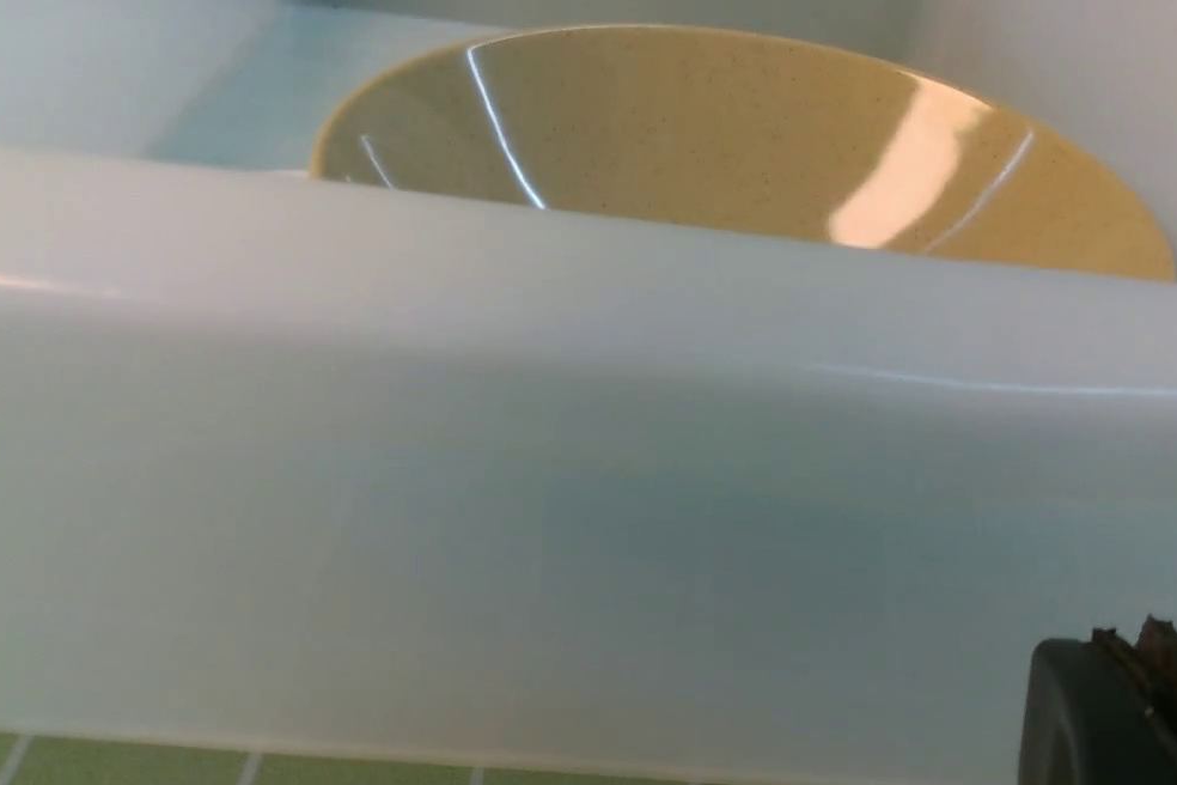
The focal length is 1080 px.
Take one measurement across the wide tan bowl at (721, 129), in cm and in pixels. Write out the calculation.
Physical span ≈ 21.1 cm
Edges: (366, 86), (1119, 179)
Span in pixels = √((1119 − 366)² + (179 − 86)²) = 759 px
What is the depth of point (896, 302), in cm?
13.7
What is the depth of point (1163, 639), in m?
0.111
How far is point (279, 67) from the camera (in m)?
0.482
